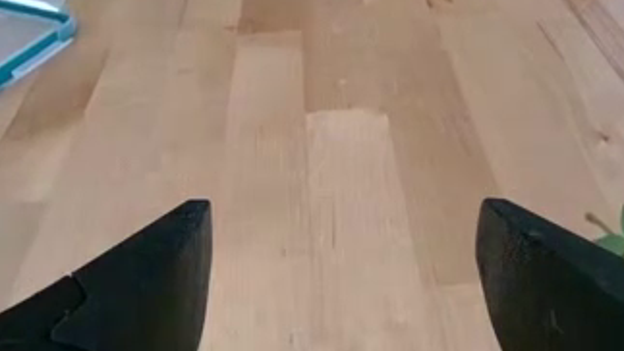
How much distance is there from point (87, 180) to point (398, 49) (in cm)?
21.6

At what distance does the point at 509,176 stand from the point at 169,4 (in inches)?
12.21

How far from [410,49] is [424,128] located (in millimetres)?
85

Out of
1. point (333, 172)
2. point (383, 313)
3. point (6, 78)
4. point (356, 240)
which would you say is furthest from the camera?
point (6, 78)

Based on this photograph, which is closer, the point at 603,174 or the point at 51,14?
the point at 603,174

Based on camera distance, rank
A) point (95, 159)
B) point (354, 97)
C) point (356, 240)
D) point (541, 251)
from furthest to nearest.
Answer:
point (354, 97) > point (95, 159) > point (356, 240) > point (541, 251)

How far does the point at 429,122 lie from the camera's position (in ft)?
1.173

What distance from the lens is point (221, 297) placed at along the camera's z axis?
280 mm

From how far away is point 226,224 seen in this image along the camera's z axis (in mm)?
312

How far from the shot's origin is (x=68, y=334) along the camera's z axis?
63 mm

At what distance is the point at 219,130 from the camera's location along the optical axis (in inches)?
14.52

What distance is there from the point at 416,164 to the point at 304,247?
79mm

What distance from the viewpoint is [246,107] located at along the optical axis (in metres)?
0.383

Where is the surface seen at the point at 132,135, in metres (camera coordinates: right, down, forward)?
(-0.108, -0.024, 0.370)

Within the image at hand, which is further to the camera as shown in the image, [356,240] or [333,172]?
[333,172]

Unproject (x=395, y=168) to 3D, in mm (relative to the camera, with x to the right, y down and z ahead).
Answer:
(43, -4, 333)

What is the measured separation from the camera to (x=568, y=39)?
41.1 centimetres

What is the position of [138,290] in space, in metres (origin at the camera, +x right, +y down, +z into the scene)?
(-0.020, 0.013, 0.072)

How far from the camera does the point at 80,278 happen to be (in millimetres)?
76

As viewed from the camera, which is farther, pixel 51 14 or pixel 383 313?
pixel 51 14

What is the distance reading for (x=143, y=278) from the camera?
0.248 feet

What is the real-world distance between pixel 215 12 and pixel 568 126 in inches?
10.71
